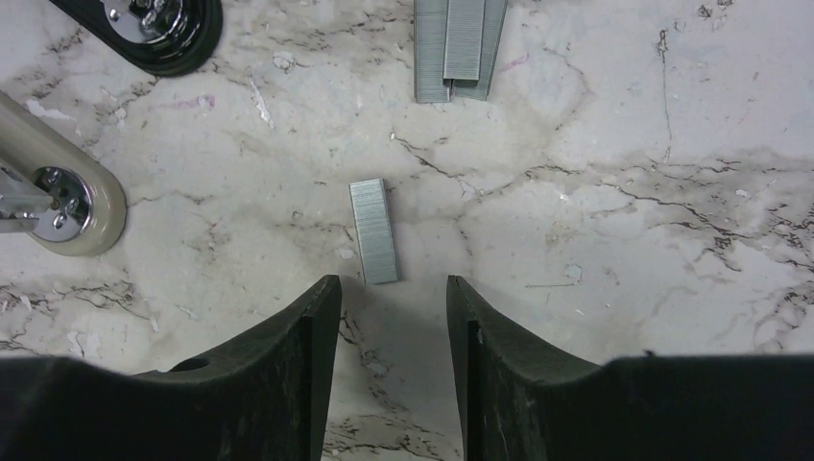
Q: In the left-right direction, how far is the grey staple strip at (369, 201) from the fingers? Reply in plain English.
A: 0.9 cm left, roughly.
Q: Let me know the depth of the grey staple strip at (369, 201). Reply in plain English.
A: The depth is 14.8 cm.
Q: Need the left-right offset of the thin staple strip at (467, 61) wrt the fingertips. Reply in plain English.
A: 2.5 cm right, more or less.
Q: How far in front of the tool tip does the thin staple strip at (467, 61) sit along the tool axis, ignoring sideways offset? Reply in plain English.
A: It's 5.1 cm.
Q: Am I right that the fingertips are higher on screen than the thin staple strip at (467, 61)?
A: No.
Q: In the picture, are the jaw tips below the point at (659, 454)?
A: No.
